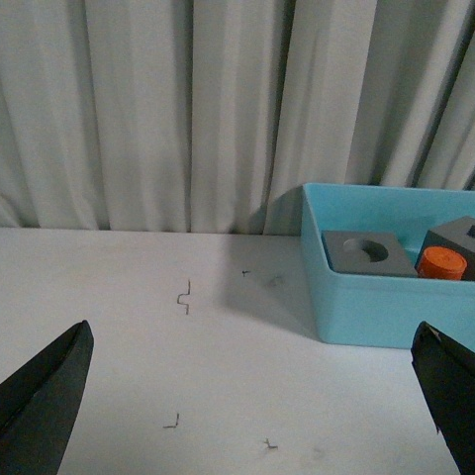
What's the sideways correction so the jaws line up with the box located at (365, 311) (centimetres)? Count right as positive.
15.7
how much further does the gripper need to advance to be level with the square-recess gray cube located at (354, 251)
Give it in centimetres.
32.8
Along the approach direction, how far is the box located at (365, 311) past the fingertips (centimetres)?
24.7
How far to the left or right of where the gripper is pointing is the orange cylinder located at (440, 262) (centimetres)? Positive means right.
26.6
